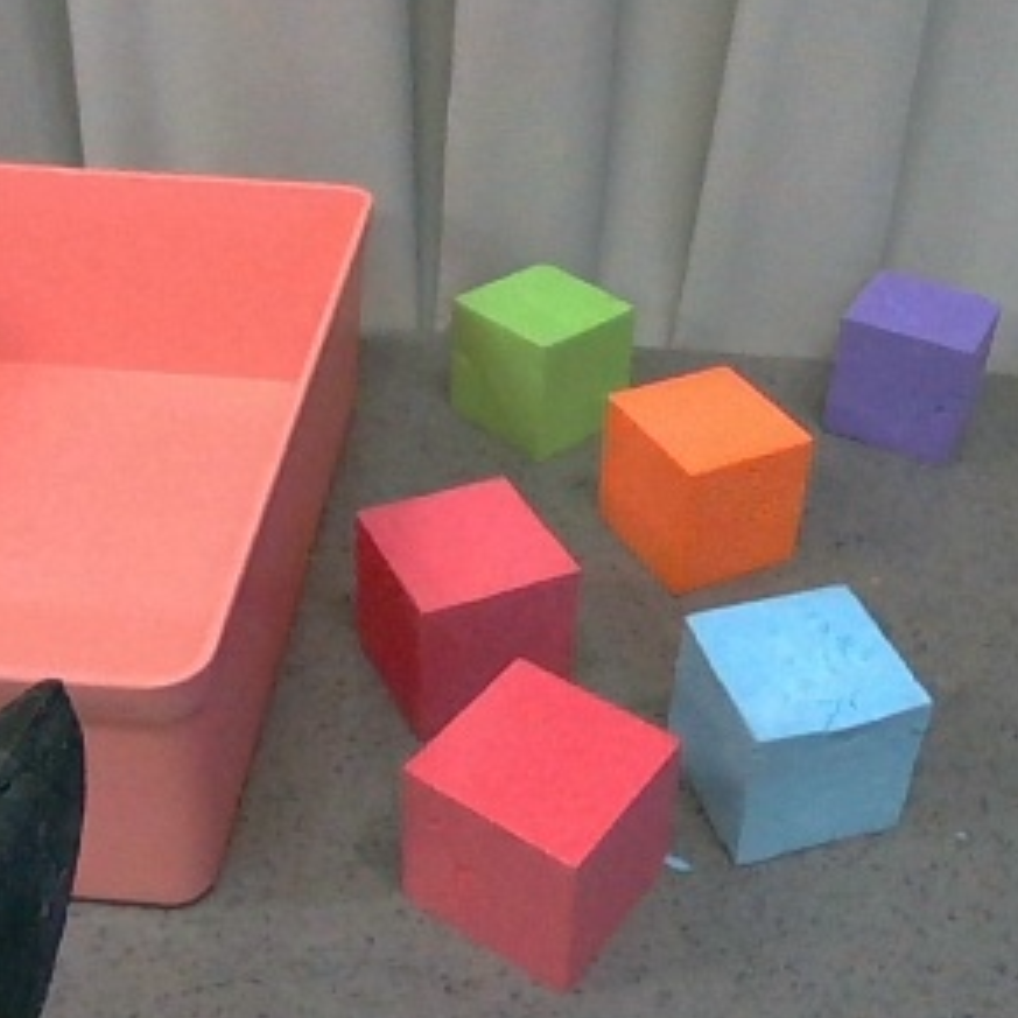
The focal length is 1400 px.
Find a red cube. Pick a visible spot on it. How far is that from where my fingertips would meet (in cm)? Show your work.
Where the fingertips would meet: at (648, 776), depth ~ 10.2 cm
Red cube: at (540, 802), depth ~ 39.0 cm
Forward = object depth - fingertip depth = 39.0 - 10.2 = 28.8 cm
Right of the fingertips ~ -0.5 cm
Down from the fingertips ~ 6.8 cm
Distance = sqrt(forward**2 + right**2 + down**2) = sqrt(28.8**2 + (-0.5)**2 + 6.8**2) = 29.6 cm
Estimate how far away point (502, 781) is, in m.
0.40
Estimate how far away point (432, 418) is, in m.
0.67
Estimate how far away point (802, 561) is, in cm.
58.8
